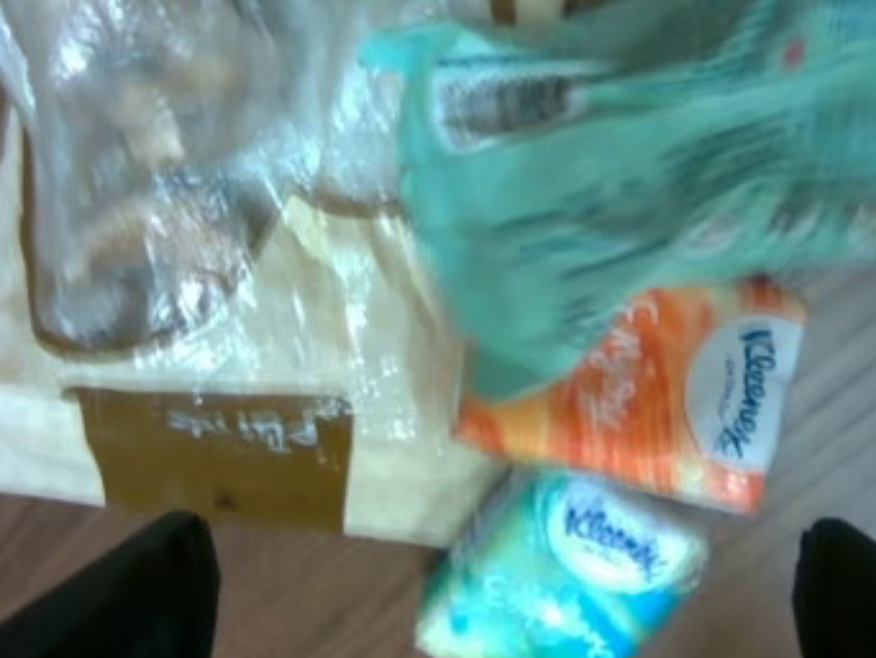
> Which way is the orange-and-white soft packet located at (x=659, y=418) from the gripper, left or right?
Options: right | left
right
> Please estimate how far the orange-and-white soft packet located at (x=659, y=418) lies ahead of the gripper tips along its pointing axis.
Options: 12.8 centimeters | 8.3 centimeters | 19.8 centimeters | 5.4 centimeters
8.3 centimeters
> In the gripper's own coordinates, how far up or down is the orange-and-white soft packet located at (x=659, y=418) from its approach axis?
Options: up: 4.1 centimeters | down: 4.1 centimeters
down: 4.1 centimeters
